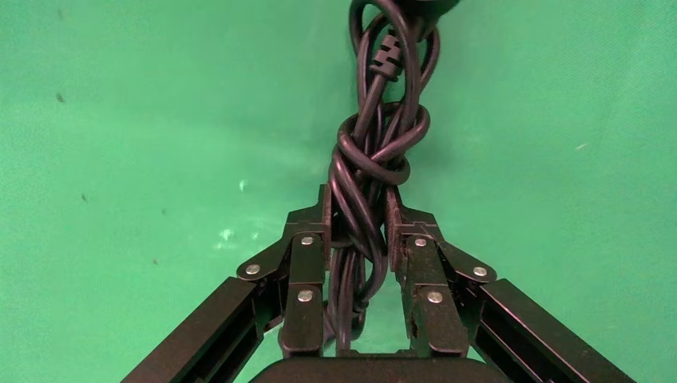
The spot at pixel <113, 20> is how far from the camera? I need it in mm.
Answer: Its depth is about 185 millimetres.
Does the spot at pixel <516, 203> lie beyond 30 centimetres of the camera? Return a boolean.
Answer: False
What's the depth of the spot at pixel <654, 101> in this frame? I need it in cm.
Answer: Roughly 18.6 centimetres from the viewpoint.
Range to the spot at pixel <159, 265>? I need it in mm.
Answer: About 213 millimetres.
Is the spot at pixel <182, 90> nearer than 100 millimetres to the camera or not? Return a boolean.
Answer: False
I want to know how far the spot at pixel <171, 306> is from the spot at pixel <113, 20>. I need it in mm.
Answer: Approximately 169 millimetres.
